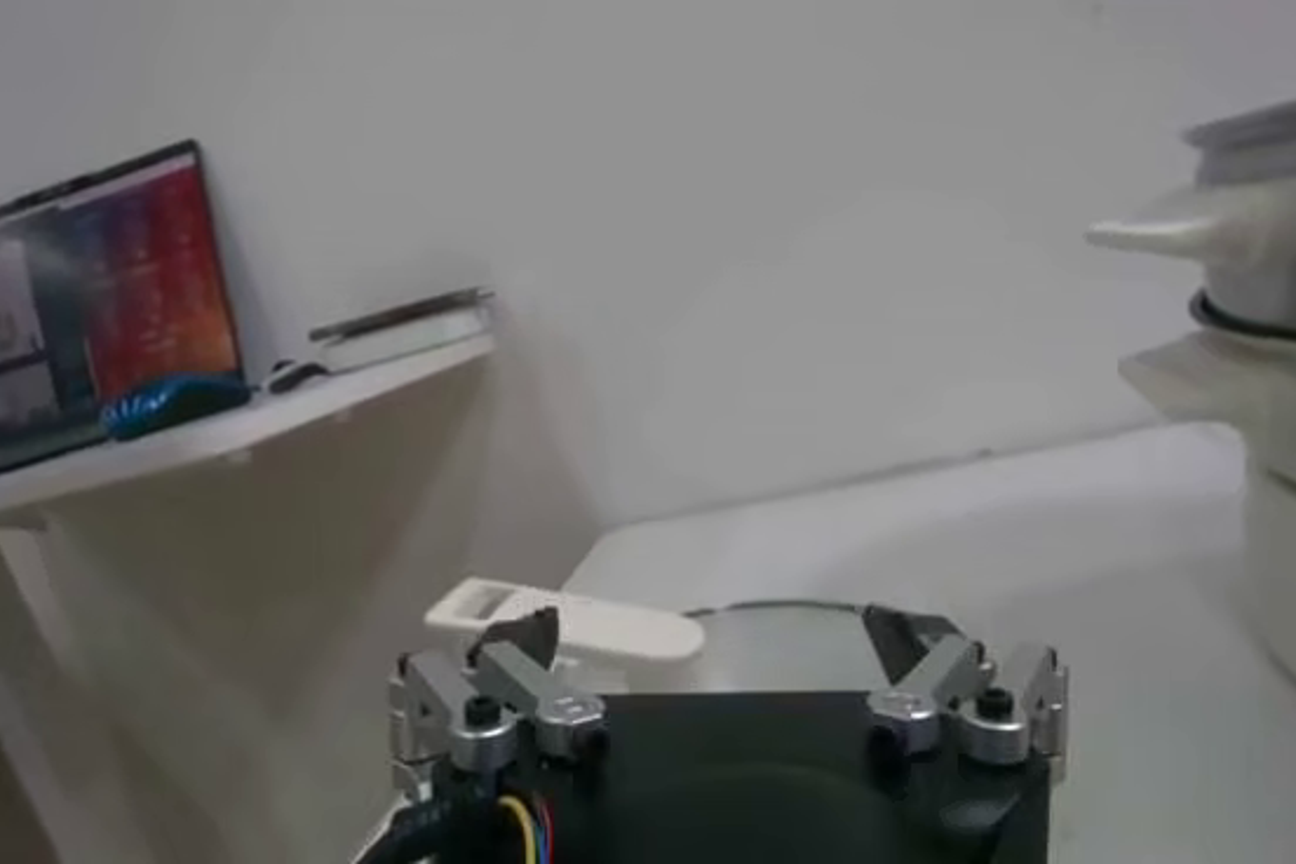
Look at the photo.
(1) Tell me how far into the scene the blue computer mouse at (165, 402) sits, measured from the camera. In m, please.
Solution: 0.509
